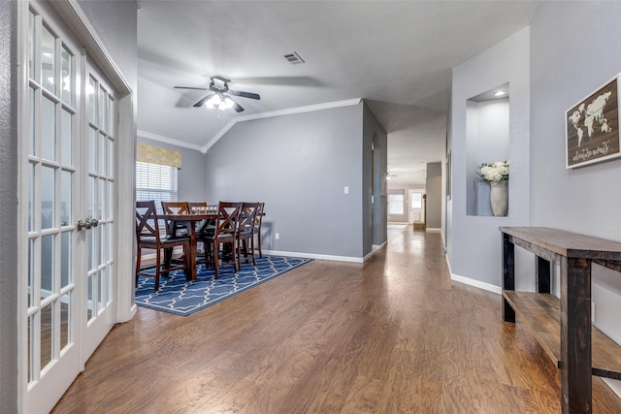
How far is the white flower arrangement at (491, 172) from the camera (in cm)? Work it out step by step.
Endpoints: (478, 173), (509, 169)
Real size ~ 31.3 cm
Size in pixels = sqrt((509 - 478)**2 + (173 - 169)**2) = 31 px
Focal length ~ 290 px
Distance from the camera = focal length * real size / size in pixels = 290 * 31.3 / 31 = 292.8 cm
